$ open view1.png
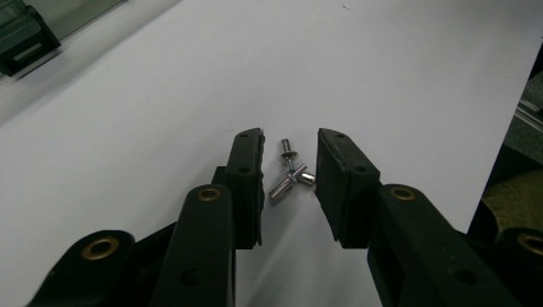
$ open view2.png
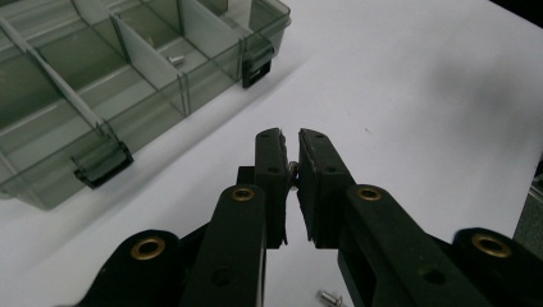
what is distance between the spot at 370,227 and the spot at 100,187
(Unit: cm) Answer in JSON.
{"estimate_cm": 15.4}
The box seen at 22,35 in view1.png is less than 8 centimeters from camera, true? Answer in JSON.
{"estimate": false}
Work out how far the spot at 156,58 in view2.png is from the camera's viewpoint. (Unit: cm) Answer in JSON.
{"estimate_cm": 15.9}
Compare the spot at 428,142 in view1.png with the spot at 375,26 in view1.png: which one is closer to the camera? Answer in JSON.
{"estimate": "spot at 428,142 in view1.png"}
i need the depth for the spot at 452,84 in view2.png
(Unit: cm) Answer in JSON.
{"estimate_cm": 25.3}
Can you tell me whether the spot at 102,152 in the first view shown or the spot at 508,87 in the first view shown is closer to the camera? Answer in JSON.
{"estimate": "spot at 102,152 in the first view shown"}
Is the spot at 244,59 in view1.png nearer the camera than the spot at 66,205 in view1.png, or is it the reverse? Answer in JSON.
{"estimate": "spot at 66,205 in view1.png"}
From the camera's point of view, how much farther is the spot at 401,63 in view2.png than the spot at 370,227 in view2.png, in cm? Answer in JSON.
{"estimate_cm": 19.3}
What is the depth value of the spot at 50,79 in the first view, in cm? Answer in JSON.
{"estimate_cm": 13.3}
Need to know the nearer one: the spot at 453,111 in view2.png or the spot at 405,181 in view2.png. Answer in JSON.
{"estimate": "spot at 405,181 in view2.png"}
